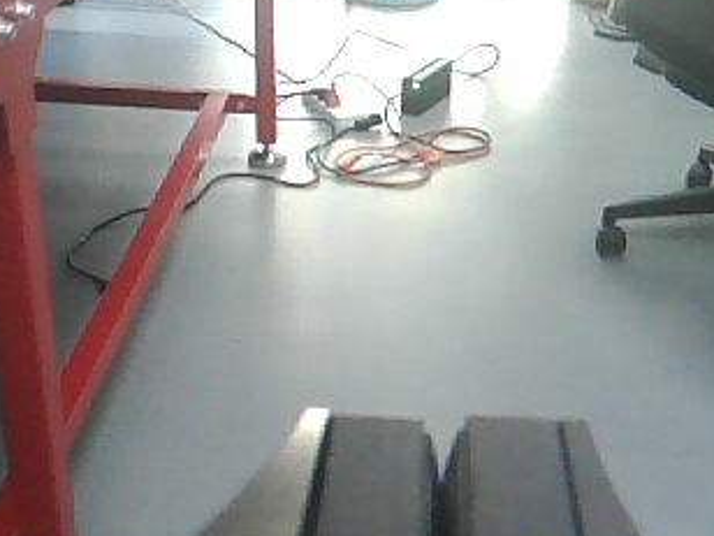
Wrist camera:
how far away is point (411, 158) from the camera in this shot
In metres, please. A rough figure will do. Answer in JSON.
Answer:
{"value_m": 2.4}
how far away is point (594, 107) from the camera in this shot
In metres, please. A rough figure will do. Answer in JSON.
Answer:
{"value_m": 2.7}
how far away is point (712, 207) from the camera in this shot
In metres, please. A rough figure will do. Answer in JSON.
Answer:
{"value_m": 2.0}
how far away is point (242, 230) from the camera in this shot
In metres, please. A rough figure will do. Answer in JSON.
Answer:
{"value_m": 2.1}
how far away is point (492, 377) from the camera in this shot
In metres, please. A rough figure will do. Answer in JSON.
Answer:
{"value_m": 1.7}
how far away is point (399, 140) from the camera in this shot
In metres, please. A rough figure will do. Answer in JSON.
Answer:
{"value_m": 2.5}
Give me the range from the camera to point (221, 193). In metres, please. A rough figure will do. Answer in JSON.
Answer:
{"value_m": 2.2}
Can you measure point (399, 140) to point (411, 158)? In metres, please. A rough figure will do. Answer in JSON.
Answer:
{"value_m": 0.1}
